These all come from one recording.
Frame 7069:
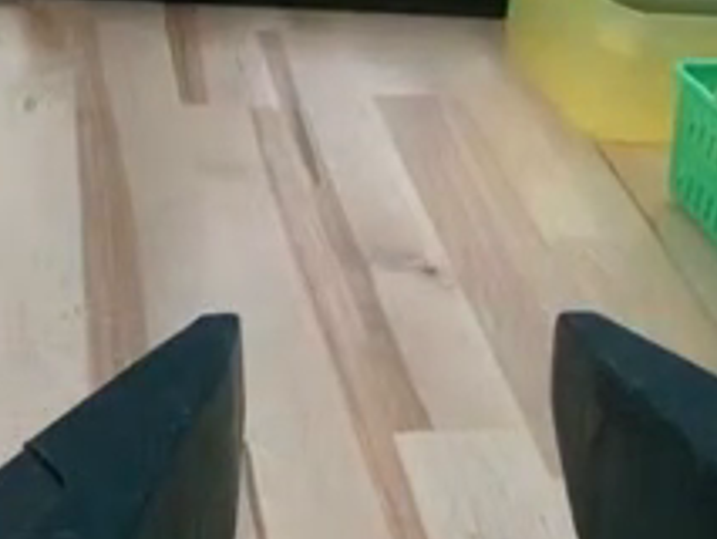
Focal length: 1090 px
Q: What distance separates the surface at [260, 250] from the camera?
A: The image puts the surface at [260, 250] at a depth of 38.6 centimetres.
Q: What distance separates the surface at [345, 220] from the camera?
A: The depth of the surface at [345, 220] is 40.8 centimetres.
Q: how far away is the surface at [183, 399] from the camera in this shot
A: The distance from the camera to the surface at [183, 399] comes out to 8.4 centimetres.
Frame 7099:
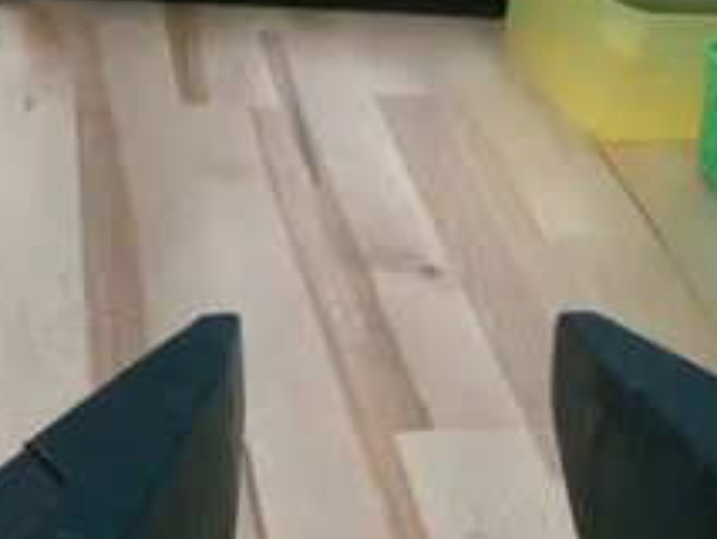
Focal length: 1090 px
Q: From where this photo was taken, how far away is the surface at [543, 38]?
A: The camera is separated from the surface at [543, 38] by 51.1 centimetres.
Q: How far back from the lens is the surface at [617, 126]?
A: The surface at [617, 126] has a depth from the camera of 48.4 centimetres.
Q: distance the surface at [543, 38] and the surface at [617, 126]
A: The straight-line distance between the surface at [543, 38] and the surface at [617, 126] is 5.9 centimetres.
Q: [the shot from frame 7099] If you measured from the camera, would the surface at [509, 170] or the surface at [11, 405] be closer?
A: Of the surface at [509, 170] and the surface at [11, 405], nearest the camera position is the surface at [11, 405].
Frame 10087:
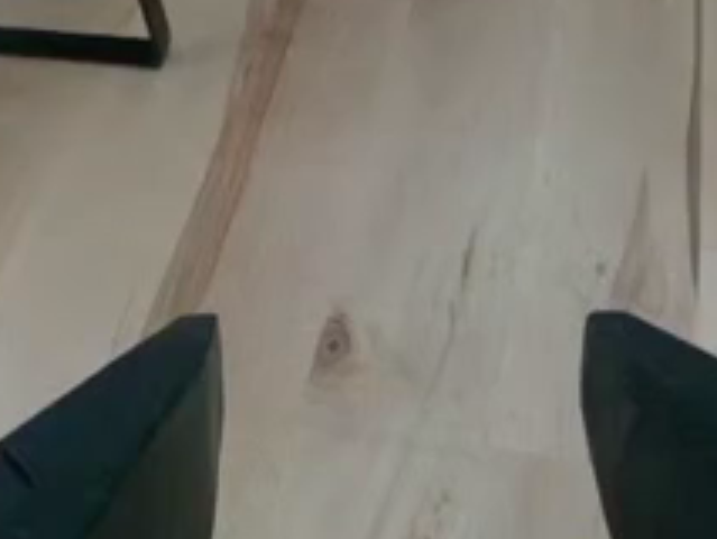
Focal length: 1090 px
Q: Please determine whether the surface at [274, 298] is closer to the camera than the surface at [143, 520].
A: No.
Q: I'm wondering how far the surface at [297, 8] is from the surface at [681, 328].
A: The direct distance between the surface at [681, 328] and the surface at [297, 8] works out to 15.6 centimetres.
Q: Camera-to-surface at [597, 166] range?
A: The distance from the camera to the surface at [597, 166] is 29.4 centimetres.
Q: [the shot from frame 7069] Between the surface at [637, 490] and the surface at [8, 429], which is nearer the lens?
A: Checking the surface at [8, 429] against the surface at [637, 490], the one with less depth is the surface at [637, 490].
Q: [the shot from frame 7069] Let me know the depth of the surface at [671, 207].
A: Seen from the camera, the surface at [671, 207] lies at a depth of 45.7 centimetres.
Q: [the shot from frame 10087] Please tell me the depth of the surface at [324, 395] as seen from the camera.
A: The surface at [324, 395] lies at roughly 25.8 centimetres from the camera.
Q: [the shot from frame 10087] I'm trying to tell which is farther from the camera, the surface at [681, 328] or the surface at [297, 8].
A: Of the two, the surface at [681, 328] and the surface at [297, 8], the farther is the surface at [297, 8].
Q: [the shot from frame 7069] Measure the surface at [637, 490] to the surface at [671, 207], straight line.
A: The estimated distance from the surface at [671, 207] to the surface at [637, 490] is 38.4 centimetres.
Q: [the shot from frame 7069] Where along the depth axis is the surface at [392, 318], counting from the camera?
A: The surface at [392, 318] lies at roughly 37.1 centimetres from the camera.
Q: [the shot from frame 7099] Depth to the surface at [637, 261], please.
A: The depth of the surface at [637, 261] is 42.2 centimetres.
